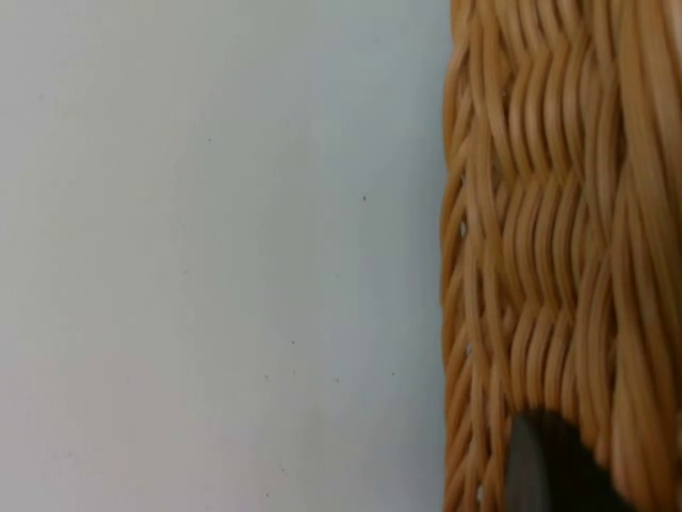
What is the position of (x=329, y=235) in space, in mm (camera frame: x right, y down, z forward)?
(-6, -13, 259)

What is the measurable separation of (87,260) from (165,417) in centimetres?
5.9

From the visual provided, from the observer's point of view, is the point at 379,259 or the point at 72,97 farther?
the point at 379,259

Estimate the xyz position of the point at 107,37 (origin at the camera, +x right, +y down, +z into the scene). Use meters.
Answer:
(-0.075, -0.072, 0.207)

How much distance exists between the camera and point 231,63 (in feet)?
0.764

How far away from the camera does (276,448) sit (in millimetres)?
248

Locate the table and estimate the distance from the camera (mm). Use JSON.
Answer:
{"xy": [213, 256], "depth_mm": 231}

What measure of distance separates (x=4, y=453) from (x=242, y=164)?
11.9cm

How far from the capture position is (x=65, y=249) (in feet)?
0.660

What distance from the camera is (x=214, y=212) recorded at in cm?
23.0

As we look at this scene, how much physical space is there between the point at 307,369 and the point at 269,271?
0.139ft

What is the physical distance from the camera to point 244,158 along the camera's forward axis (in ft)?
0.777

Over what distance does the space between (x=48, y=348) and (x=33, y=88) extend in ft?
0.254

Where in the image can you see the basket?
(554, 213)

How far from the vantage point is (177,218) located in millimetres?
222

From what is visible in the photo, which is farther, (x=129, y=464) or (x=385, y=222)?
(x=385, y=222)

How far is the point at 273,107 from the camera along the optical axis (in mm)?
244

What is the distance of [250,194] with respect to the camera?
0.239m
